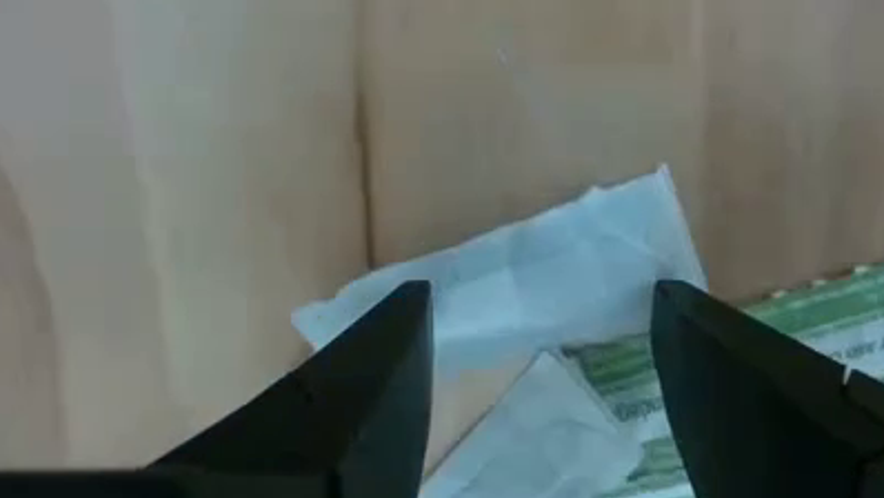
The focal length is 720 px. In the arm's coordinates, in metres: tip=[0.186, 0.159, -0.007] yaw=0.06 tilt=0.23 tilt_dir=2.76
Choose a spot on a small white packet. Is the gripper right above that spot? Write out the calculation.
Small white packet: pixel (543, 285)
Where the gripper would land: (563, 320)
Offset right in the picture: about -0.004 m
Offset up in the picture: about 0.005 m
Picture right, in the arm's axes = (cos(yaw), sin(yaw)) = (cos(0.06), sin(0.06)) = (0.998, 0.060)
Picture up, in the arm's axes = (-sin(yaw), cos(yaw)) = (-0.060, 0.998)
Move = offset right * picture right + offset up * picture up = -0.004 * (0.998, 0.060) + 0.005 * (-0.060, 0.998) = (-0.004, 0.005) m
Target = tip + move = (0.186, 0.159) + (-0.004, 0.005) = (0.182, 0.164) m
Distance to move = sqrt((-0.004)^2 + 0.005^2) = 0.006 m
Lined up (within 0.02 m)? 0.006 < 0.02, so yes
